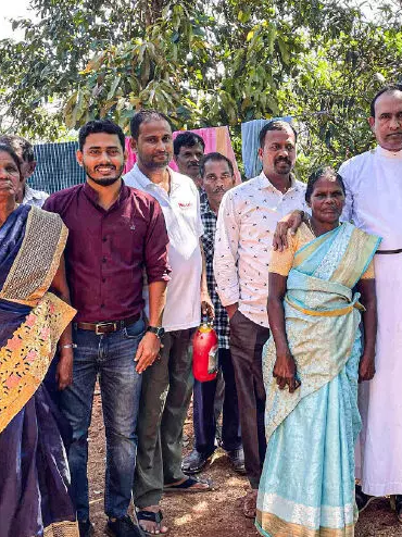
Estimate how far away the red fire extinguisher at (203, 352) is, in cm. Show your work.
Edges: (205, 323), (204, 382)
Real span ~ 33.7 cm
Span in the image = sqrt((205 - 204)**2 + (382 - 323)**2) = 59 px
Focal length ~ 660 px
Distance = focal length * real span / span in the image = 660 * 33.7 / 59 = 377.0 cm
